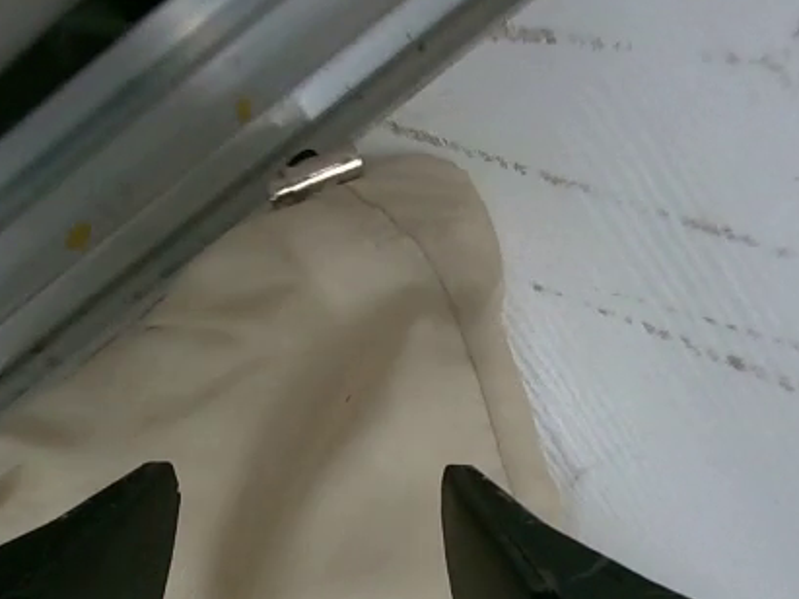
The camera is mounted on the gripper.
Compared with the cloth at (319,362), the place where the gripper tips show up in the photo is lower.
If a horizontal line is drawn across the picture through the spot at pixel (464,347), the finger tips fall below it.
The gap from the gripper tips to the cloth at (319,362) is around 6 cm.
